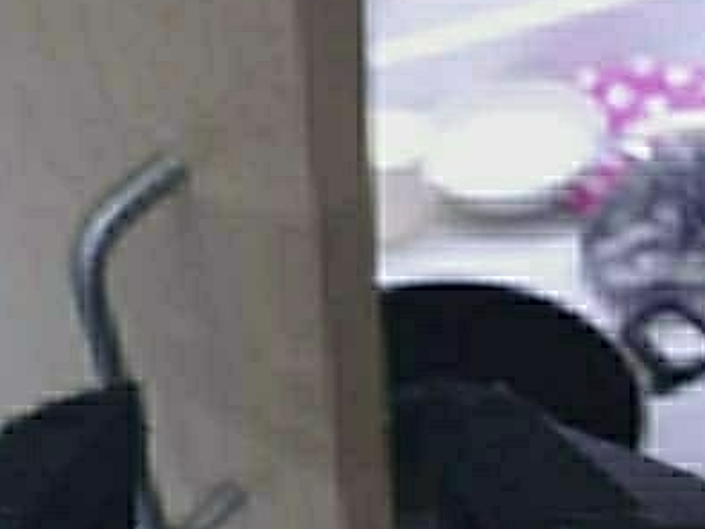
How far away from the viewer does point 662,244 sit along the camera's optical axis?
917 millimetres

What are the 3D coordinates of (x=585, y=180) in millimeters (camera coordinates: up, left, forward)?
(68, -188, 984)

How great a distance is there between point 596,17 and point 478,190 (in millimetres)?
199

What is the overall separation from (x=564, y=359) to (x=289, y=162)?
55.5cm

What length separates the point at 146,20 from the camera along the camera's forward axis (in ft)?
0.76

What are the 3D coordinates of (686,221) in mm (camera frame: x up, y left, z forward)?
(32, -252, 920)

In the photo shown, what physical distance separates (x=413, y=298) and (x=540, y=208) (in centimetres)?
23.1

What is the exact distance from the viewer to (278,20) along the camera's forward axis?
20.6cm

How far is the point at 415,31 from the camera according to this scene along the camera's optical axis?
3.396 ft

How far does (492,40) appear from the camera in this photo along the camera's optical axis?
1052 millimetres

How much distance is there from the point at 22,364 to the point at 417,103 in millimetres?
737

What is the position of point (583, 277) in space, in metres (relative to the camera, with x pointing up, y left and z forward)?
(-0.010, -0.173, 0.908)

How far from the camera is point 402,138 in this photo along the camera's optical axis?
3.163 feet

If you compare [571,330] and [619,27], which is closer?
[571,330]

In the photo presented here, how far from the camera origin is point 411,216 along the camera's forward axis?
1.01 m

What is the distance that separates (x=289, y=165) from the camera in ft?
0.73

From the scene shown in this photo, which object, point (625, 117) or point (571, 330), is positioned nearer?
point (571, 330)

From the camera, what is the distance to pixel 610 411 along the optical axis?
71.7cm

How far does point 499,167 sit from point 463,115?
0.209 ft

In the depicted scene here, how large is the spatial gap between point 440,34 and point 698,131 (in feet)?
0.78
